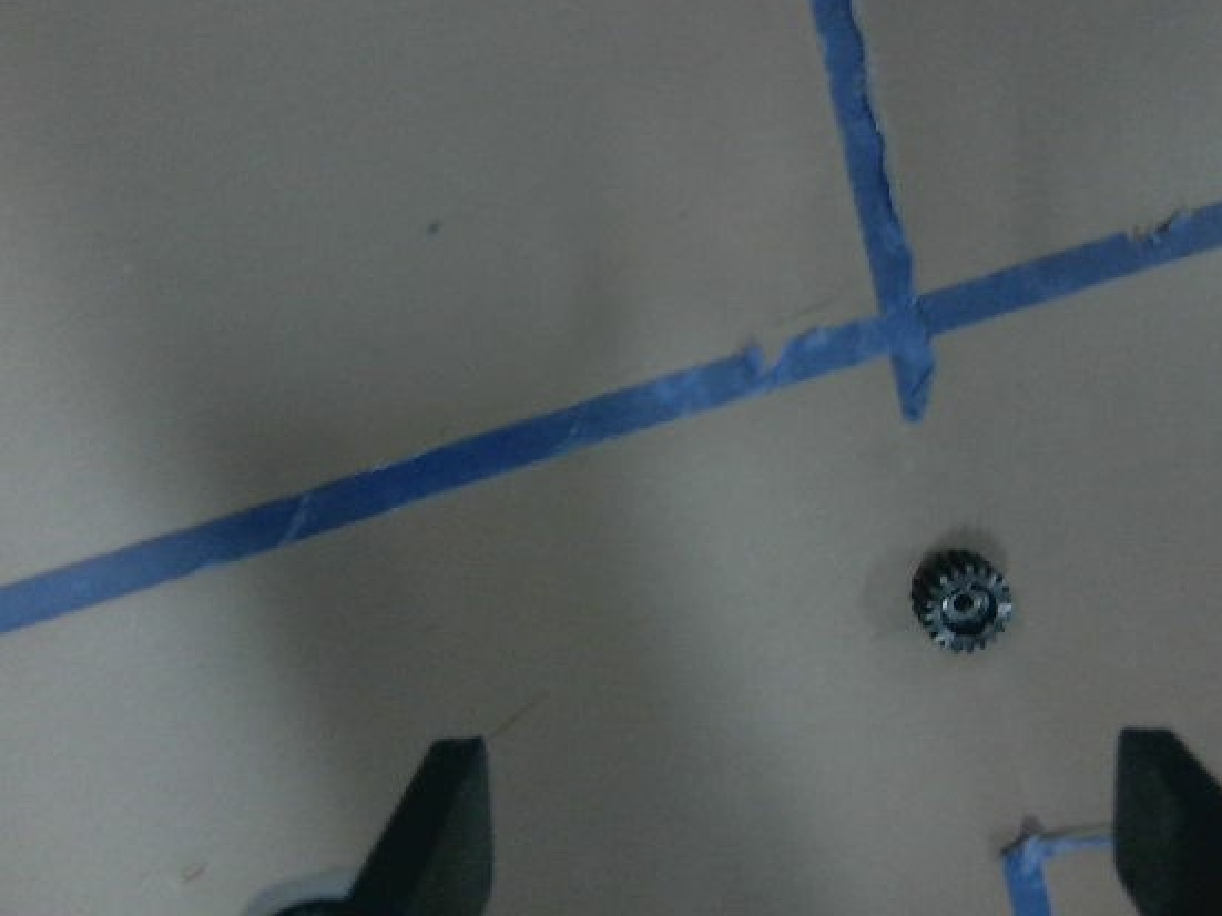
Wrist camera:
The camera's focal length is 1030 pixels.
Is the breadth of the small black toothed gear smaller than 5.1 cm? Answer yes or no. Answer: yes
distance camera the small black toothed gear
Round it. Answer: around 24 cm
